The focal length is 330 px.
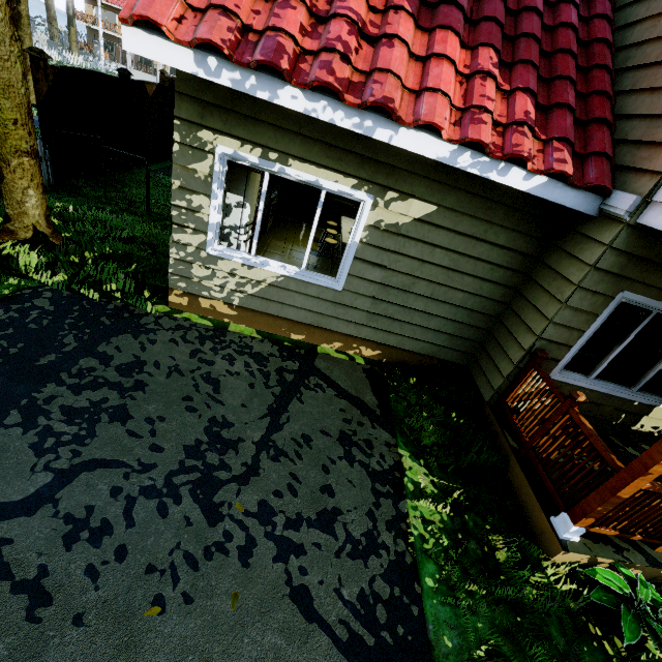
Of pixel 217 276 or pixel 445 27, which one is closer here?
pixel 445 27

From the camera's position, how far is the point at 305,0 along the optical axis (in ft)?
10.9

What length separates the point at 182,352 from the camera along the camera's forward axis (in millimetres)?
4438

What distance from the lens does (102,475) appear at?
295 cm

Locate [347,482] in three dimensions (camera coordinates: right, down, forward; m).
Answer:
(0.17, 1.64, 3.59)

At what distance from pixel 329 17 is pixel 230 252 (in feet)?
9.36

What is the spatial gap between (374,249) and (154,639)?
4.39 meters

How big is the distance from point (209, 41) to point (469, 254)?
377cm

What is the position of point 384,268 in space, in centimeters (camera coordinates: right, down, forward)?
(77, -90, 476)

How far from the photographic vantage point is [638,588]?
3.12 meters

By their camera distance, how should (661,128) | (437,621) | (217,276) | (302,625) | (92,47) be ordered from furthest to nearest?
1. (92,47)
2. (217,276)
3. (661,128)
4. (437,621)
5. (302,625)

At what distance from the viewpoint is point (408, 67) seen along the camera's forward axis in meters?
3.51

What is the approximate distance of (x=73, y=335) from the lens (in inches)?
163

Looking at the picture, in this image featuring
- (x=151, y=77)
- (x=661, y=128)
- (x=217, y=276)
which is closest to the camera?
(x=661, y=128)

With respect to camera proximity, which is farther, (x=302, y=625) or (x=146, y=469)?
(x=146, y=469)

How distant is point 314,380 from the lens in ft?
15.6

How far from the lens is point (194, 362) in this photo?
14.3 feet

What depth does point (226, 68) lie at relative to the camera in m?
3.18

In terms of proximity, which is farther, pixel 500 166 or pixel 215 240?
pixel 215 240

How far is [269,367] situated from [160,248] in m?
3.59

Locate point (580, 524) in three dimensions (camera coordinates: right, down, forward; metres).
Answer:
(2.46, 1.91, 3.26)

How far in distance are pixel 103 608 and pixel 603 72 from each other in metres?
7.21

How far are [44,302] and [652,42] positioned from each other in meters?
8.03
